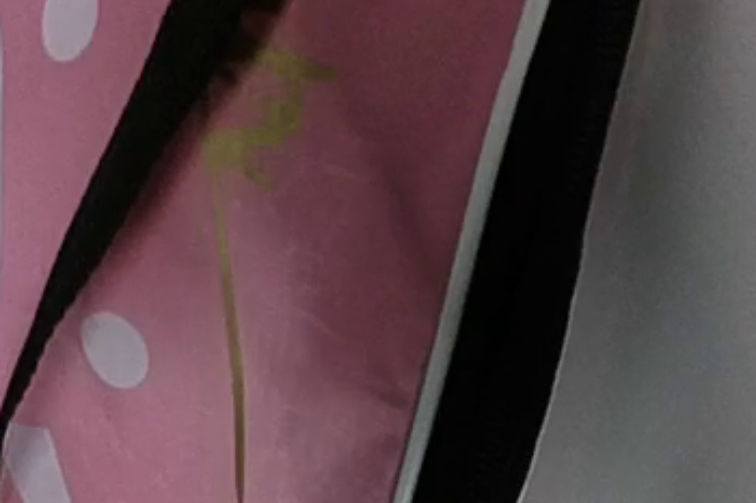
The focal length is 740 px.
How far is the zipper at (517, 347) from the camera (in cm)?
12.1
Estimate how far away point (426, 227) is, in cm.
12.3
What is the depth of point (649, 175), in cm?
10.1
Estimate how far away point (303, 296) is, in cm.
13.9
